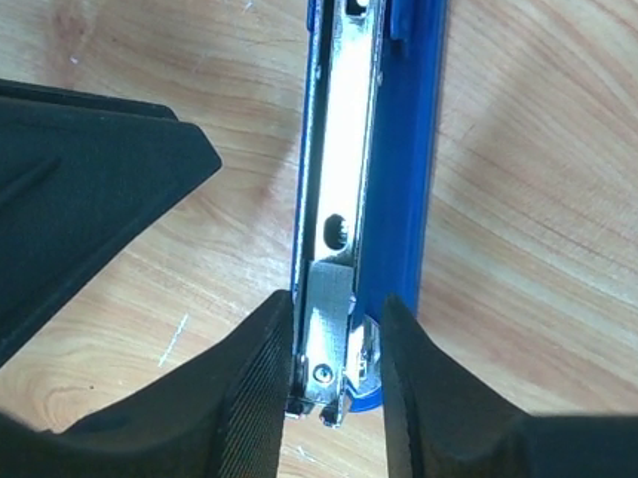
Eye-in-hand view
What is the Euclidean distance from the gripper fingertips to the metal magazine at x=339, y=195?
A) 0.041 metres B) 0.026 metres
B
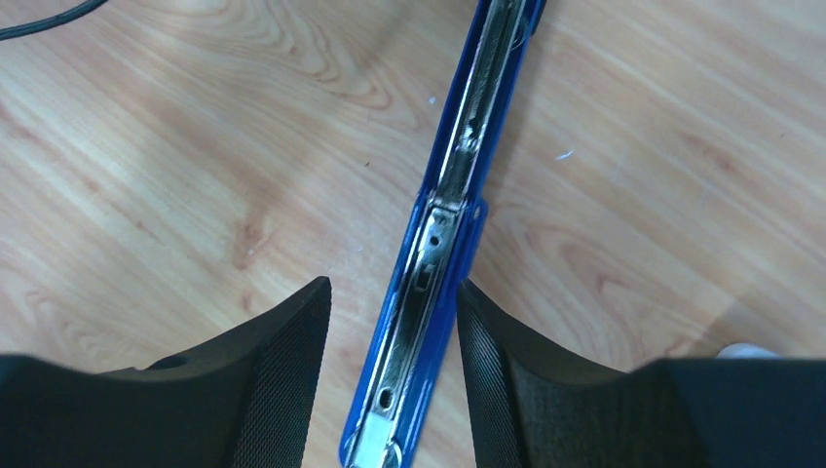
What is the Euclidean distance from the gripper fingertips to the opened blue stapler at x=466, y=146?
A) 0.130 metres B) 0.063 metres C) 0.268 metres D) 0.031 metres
B
